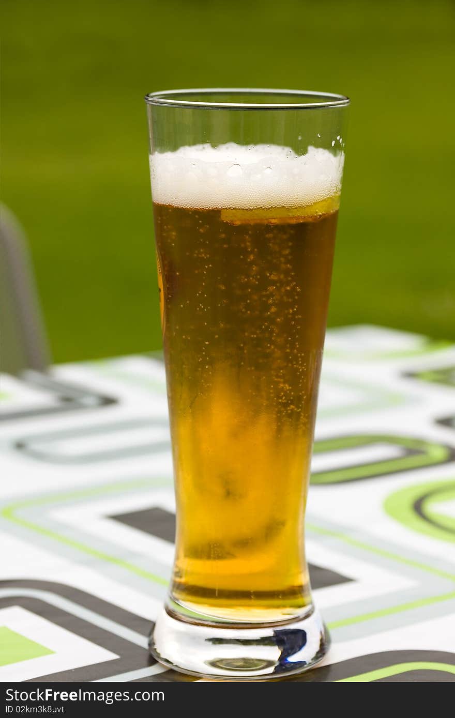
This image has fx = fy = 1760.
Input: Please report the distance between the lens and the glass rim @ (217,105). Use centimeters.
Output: 64.7 centimeters.
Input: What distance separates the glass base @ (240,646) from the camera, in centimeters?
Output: 67.6 centimeters.
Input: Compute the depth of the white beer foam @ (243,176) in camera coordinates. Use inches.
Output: 25.7 inches.
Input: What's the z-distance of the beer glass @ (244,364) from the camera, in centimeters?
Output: 66.6 centimeters.
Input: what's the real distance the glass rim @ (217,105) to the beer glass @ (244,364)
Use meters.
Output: 0.098 meters.
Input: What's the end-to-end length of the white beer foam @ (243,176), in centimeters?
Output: 7.1 centimeters.
